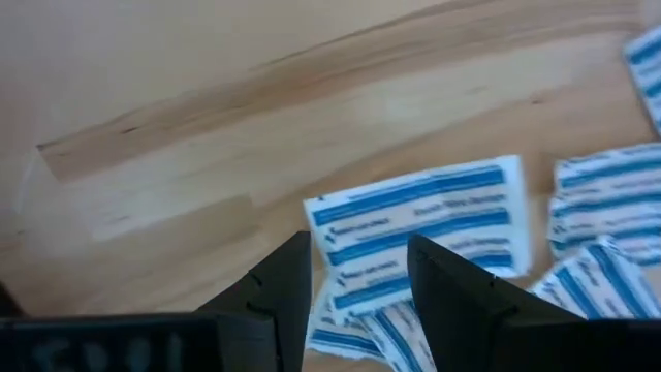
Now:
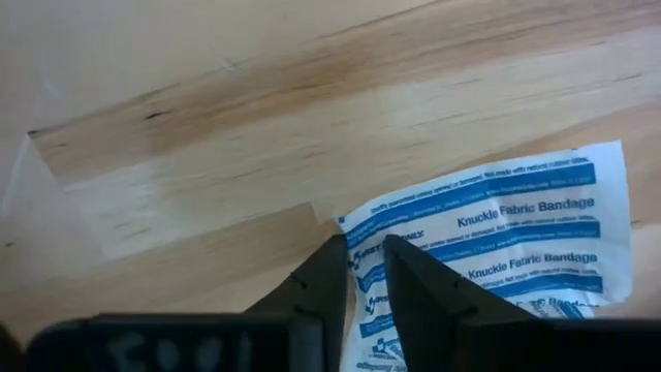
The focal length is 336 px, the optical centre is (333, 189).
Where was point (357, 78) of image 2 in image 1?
[273, 98]
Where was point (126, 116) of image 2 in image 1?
[108, 132]
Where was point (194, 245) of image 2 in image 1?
[163, 227]
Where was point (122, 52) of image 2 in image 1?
[103, 86]
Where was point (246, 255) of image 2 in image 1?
[202, 234]
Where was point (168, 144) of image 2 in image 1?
[139, 151]
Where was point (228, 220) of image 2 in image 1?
[187, 207]
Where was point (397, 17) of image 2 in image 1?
[296, 54]
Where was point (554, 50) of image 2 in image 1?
[413, 72]
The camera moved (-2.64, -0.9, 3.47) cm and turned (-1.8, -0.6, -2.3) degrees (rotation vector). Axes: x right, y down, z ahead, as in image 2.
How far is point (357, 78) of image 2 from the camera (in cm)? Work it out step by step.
Match in image 1: (273, 98)
Lens distortion: small
Corrected for the turn = (273, 98) rotated by (1.8, 0.6, 2.3) degrees = (280, 84)
Shift in x = 280 − 357 = -77 px
Pixels from centre = 280 − 333 = -53 px
Depth = (focal length × move right − pixels from centre × move ahead) ÷ shift = (336 × (-2.64) − (-53) × 3.47) ÷ (-77) = (-887.04 − (-183.91)) ÷ (-77) = -703.13 ÷ (-77) = 9.1 cm
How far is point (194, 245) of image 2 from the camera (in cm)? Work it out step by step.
Match in image 1: (163, 227)
Lens distortion: small
Corrected for the turn = (163, 227) rotated by (1.8, 0.6, 2.3) degrees = (167, 209)
Shift in y = 209 − 245 = -36 px
Pixels from centre = 209 − 189 = 20 px
Depth = (focal length × move down − pixels from centre × move ahead) ÷ shift = (336 × (-0.9) − 20 × 3.47) ÷ (-36) = (-302.4 − 69.4) ÷ (-36) = -371.8 ÷ (-36) = 10.3 cm
